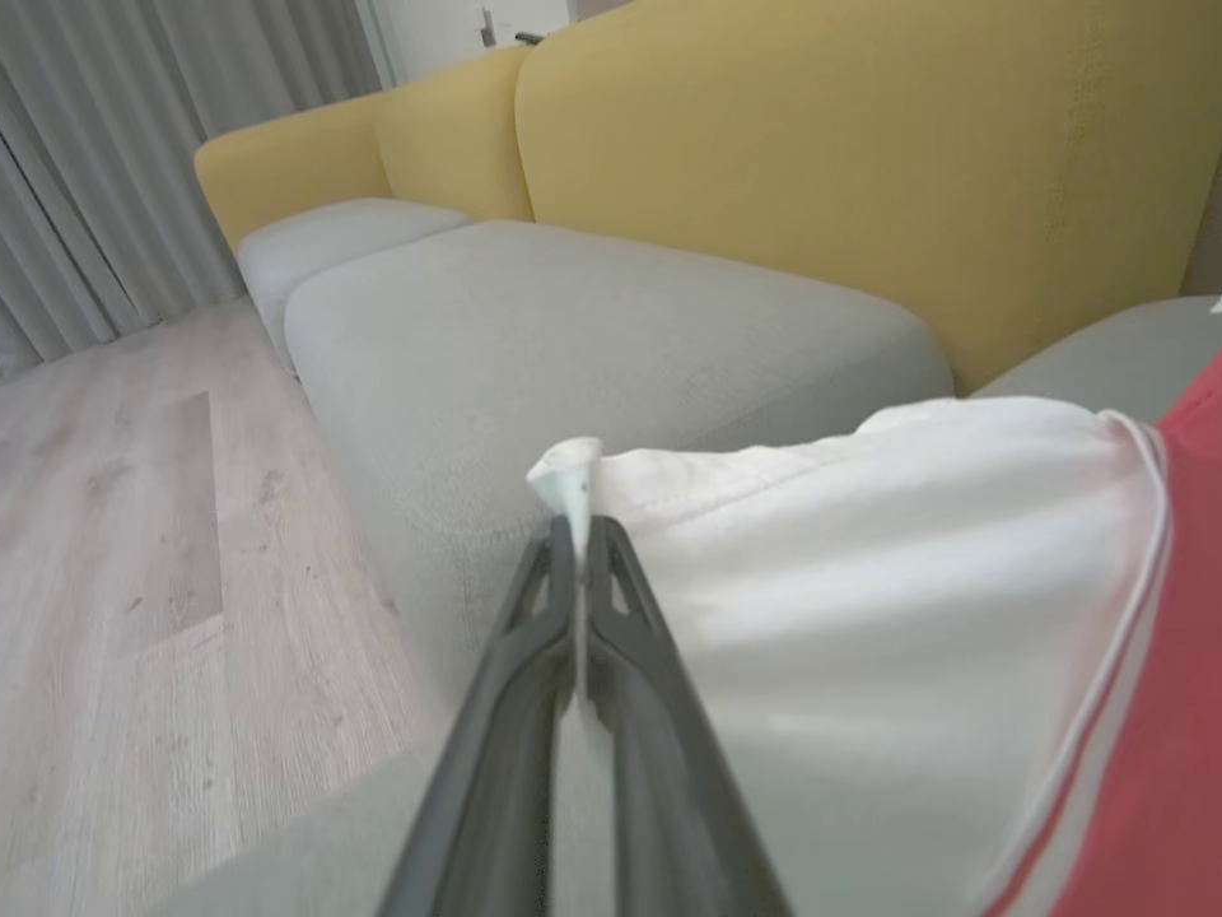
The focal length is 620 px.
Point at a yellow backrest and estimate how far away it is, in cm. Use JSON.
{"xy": [946, 154], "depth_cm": 57.4}
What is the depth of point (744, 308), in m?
0.64
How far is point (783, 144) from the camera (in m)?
0.73
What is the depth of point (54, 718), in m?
0.85
